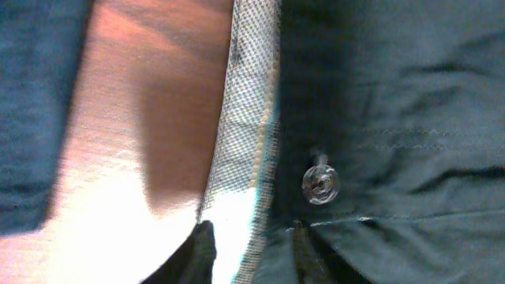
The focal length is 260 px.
axial distance tip to the dark cloth at (43, 24) ... 0.02 meters
TCP correction for the dark cloth at (43, 24) ... left 0.07 meters, up 0.07 meters
fingertips to the metal button at (321, 182) ... 0.04 meters
